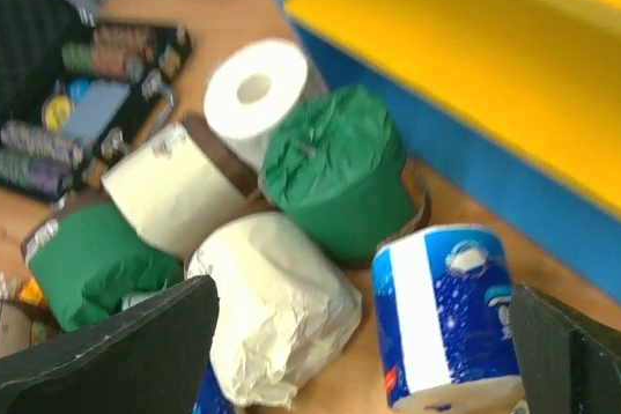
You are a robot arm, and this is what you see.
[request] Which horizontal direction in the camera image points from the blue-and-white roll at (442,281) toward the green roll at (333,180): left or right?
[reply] Left.
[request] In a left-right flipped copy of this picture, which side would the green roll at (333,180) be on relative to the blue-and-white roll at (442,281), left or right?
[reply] Right.
